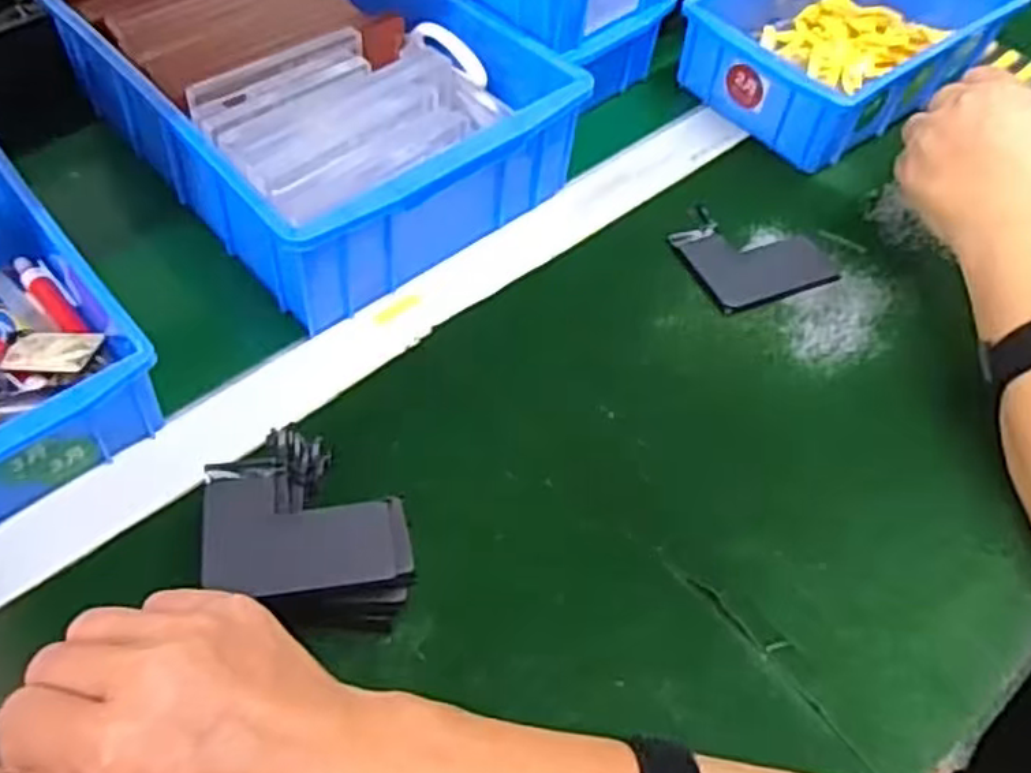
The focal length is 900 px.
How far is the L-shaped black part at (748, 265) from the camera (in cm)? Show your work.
Endpoints: (668, 237), (839, 279)
Actual size ≈ 10.4 cm
Apparent size = √((839 - 668)² + (279 - 237)²) = 176 px
Depth = focal length × actual size / apparent size = 900 × 10.4 / 176 = 53.2 cm
